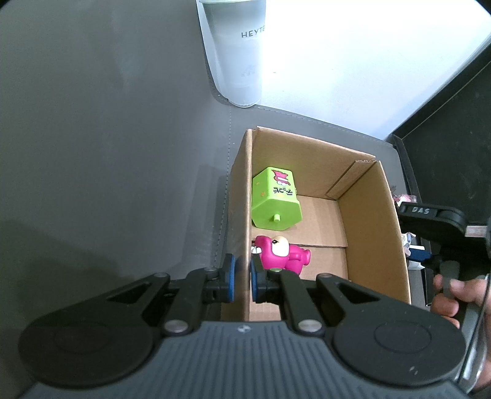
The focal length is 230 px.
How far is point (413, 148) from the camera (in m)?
0.38
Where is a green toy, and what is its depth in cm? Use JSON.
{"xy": [275, 205], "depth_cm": 21.2}
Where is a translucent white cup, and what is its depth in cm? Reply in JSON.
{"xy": [236, 24], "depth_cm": 19.8}
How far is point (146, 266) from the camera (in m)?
0.16
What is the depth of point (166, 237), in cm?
18.9
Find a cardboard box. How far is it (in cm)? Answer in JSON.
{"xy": [350, 229], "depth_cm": 26.0}
